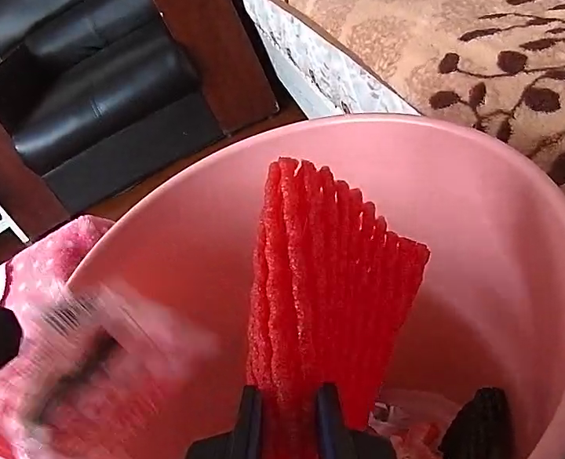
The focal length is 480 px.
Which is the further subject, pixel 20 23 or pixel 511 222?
pixel 20 23

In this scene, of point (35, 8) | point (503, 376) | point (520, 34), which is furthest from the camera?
point (35, 8)

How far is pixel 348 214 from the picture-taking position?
0.140 m

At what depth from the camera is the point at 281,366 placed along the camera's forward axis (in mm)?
117

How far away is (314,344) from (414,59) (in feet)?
0.914

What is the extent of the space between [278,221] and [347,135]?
0.379 feet

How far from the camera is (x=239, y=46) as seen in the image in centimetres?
123.9

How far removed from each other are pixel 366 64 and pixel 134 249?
26.9 cm

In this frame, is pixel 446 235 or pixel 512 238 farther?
pixel 446 235

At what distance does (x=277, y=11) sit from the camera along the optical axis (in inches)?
30.51

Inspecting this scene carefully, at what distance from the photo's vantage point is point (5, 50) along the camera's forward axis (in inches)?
59.91

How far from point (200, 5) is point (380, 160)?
3.608 ft

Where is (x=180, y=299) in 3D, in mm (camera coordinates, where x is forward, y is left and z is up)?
(251, 54, -36)

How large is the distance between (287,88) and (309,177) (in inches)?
45.85

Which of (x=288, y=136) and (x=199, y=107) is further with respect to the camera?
(x=199, y=107)

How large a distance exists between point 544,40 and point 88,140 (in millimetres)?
1233

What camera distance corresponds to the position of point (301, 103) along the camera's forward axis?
3.688ft

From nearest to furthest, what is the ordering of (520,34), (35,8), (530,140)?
(530,140) < (520,34) < (35,8)

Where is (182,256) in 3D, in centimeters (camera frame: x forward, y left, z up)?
(25.2, 5.3, -1.4)

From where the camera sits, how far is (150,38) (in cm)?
127.9

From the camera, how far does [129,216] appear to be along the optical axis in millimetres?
242

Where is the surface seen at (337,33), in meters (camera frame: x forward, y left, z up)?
(0.459, -0.054, 0.199)

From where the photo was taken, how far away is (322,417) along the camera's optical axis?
10.0 centimetres
